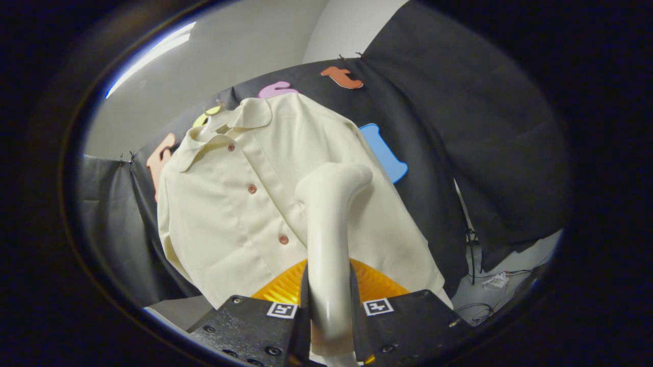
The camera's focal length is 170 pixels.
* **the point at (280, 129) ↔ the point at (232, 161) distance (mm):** 109
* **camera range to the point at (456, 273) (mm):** 576
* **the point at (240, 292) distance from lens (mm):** 176
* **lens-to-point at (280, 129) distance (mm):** 275
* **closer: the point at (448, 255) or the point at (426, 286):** point at (426, 286)
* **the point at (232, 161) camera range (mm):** 241
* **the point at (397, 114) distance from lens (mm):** 680
